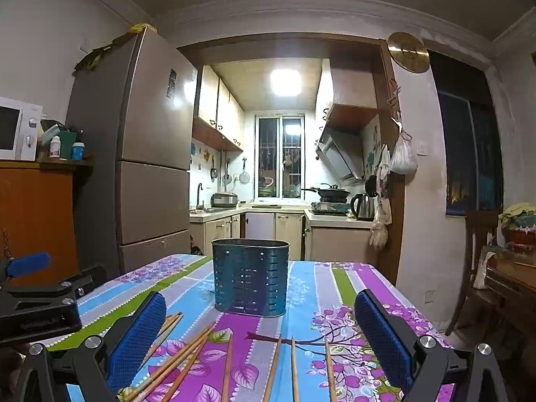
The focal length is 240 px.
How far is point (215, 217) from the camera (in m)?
2.017
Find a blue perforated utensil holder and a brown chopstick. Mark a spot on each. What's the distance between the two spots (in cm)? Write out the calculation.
Blue perforated utensil holder: at (250, 269), depth ≈ 42.8 cm
Brown chopstick: at (275, 357), depth ≈ 30.2 cm
Offset in the image plane ≈ 11.6 cm
Depth offset = 42.8 - 30.2 = 12.6 cm
Distance = √(offset in the image plane² + depth offset²) = √(11.6² + 12.6²) = 17.1 cm
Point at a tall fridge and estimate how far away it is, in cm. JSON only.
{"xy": [133, 106], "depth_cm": 81.4}
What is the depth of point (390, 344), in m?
0.073
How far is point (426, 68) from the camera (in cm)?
109.3
